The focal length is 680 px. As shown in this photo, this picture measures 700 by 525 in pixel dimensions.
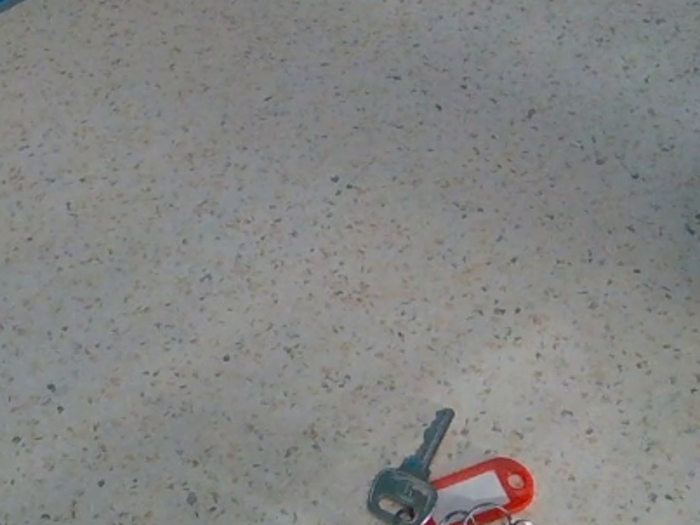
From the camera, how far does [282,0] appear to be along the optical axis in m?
0.43

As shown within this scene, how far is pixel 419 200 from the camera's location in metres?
0.34

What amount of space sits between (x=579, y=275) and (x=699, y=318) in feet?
0.17

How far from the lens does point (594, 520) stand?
25.7 cm

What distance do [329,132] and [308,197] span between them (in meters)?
0.04

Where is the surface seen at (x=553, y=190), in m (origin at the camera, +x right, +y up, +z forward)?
(0.096, 0.034, 0.342)

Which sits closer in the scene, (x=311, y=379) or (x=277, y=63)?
(x=311, y=379)

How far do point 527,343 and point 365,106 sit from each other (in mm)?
157

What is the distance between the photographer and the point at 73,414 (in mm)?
279

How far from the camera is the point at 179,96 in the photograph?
1.260 ft

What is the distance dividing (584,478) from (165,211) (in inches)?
8.89

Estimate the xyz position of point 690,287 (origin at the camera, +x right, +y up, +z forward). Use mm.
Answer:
(147, -12, 312)

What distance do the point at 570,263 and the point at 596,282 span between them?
1.4 centimetres

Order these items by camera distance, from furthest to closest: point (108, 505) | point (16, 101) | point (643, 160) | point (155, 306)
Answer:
1. point (16, 101)
2. point (643, 160)
3. point (155, 306)
4. point (108, 505)

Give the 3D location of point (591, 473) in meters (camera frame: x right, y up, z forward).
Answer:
(0.092, -0.082, 0.266)

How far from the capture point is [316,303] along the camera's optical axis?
1.014 feet

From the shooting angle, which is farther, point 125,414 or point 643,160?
point 643,160

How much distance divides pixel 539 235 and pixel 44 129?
273 millimetres

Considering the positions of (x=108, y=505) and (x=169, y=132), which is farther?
(x=169, y=132)

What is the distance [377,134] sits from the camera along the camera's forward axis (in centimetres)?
36.4

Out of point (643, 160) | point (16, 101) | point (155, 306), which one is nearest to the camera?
point (155, 306)

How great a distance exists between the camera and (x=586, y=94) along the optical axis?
0.38 metres

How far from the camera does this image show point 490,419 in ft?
0.91
